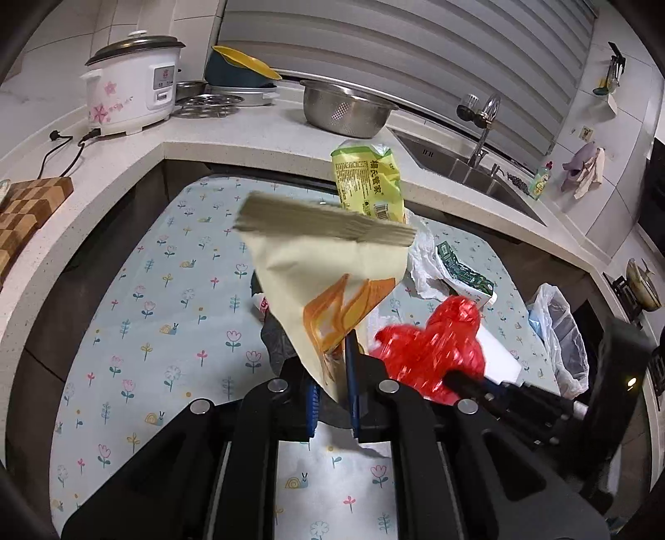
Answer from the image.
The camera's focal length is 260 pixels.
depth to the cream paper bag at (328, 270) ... 8.9 cm
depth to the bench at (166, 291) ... 25.4 cm
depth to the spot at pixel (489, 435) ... 5.1 cm
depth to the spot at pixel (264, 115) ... 58.9 cm
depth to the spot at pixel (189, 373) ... 20.0 cm
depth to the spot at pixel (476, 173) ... 89.6 cm
